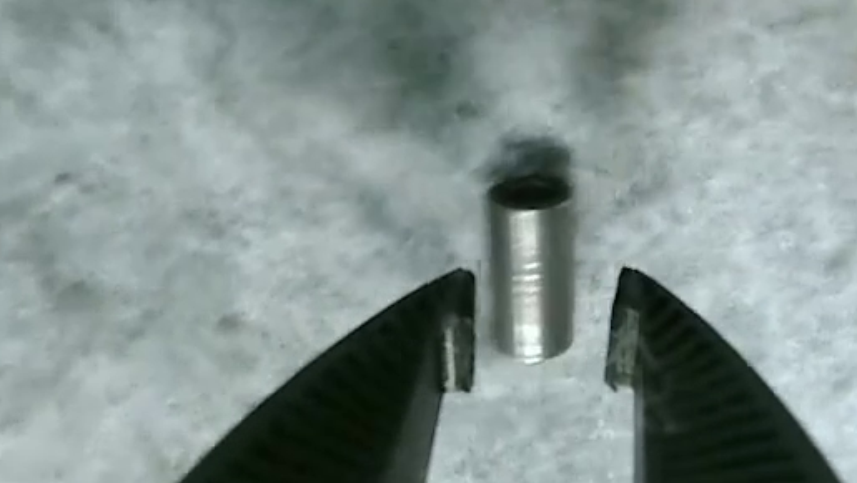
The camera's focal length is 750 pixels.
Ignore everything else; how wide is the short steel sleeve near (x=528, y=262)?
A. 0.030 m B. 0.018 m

B

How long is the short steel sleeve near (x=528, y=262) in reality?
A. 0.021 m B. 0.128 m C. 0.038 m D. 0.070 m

C

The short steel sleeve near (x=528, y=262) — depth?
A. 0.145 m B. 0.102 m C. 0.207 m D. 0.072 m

A

